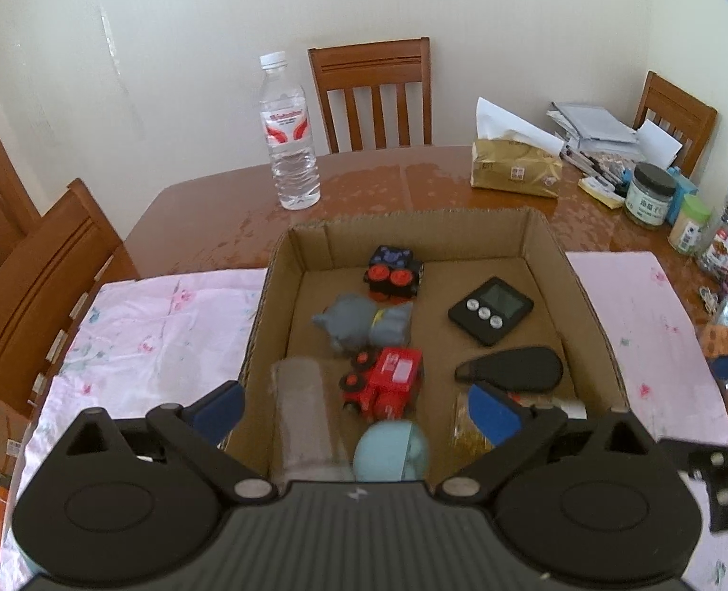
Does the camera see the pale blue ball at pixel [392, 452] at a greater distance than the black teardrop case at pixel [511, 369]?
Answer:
No
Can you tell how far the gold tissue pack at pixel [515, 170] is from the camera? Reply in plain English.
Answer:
The distance from the camera to the gold tissue pack at pixel [515, 170] is 42.9 centimeters.
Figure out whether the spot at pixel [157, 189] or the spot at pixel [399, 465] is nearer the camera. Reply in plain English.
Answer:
Looking at the spot at pixel [399, 465] and the spot at pixel [157, 189], what sits nearer the lens is the spot at pixel [399, 465].
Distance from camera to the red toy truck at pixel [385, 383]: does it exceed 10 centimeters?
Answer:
Yes
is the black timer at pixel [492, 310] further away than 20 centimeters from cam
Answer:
Yes
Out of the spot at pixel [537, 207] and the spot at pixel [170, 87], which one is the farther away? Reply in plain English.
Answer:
When the spot at pixel [537, 207] and the spot at pixel [170, 87] are compared by camera distance, the farther is the spot at pixel [170, 87].
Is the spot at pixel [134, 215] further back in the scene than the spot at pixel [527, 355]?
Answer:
Yes
